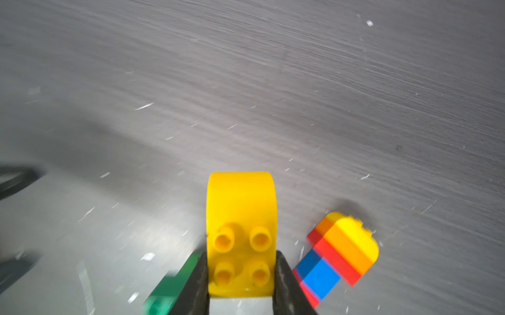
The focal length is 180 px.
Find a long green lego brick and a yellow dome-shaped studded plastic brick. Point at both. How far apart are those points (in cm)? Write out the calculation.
Long green lego brick: at (160, 301), depth ≈ 15.1 cm
Yellow dome-shaped studded plastic brick: at (241, 194), depth ≈ 8.3 cm
Difference in the image plane ≈ 12.0 cm
Depth difference = 15.1 - 8.3 = 6.8 cm
Straight-line distance = sqrt(difference in the image plane^2 + depth difference^2) = sqrt(12.0^2 + 6.8^2) = 13.8 cm
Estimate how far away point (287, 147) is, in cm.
25.8
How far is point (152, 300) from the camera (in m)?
0.152
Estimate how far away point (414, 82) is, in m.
0.252
